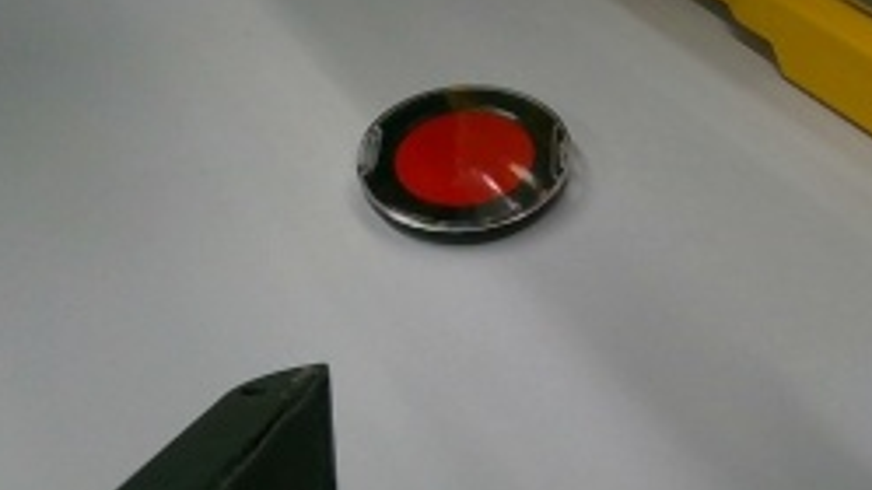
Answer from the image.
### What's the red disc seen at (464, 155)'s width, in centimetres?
Roughly 4.0 centimetres.

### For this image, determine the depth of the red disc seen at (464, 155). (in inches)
Roughly 8.6 inches.

